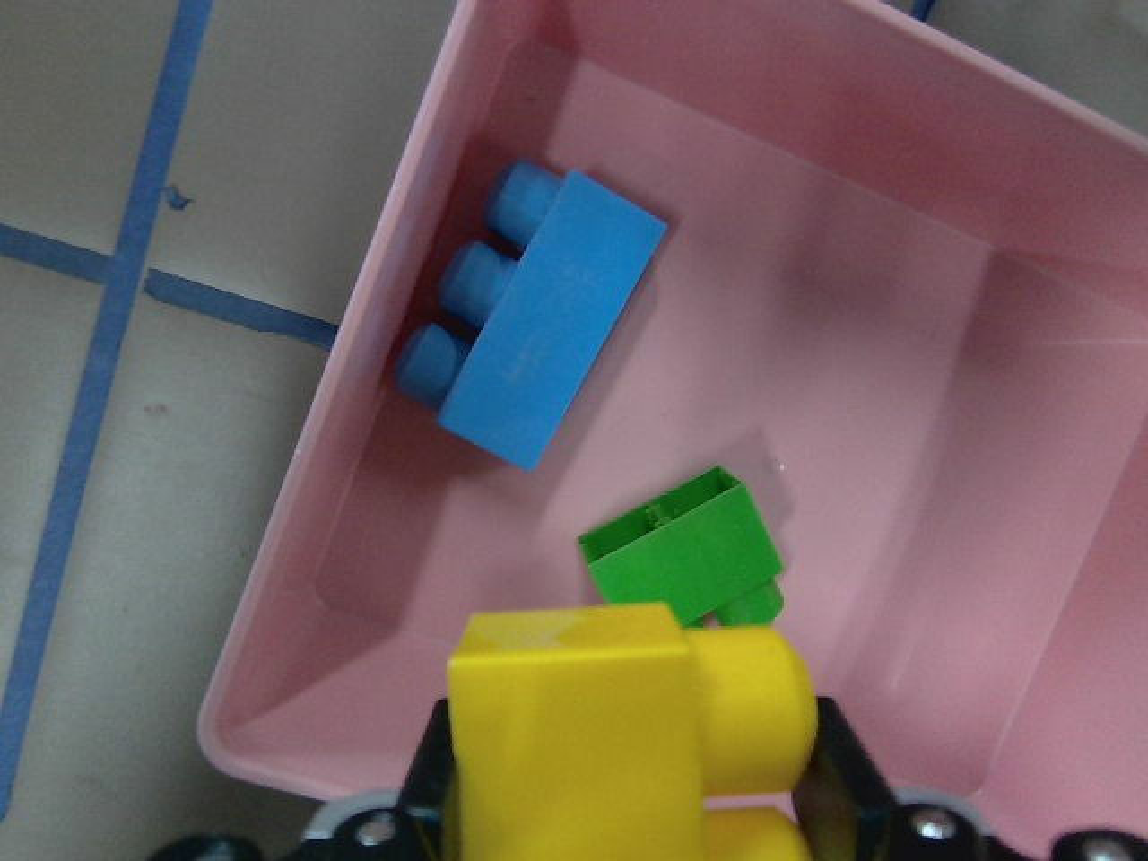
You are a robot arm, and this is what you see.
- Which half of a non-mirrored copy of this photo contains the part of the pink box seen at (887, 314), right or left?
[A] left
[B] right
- B
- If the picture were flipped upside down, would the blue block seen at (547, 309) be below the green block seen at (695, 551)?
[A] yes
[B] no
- A
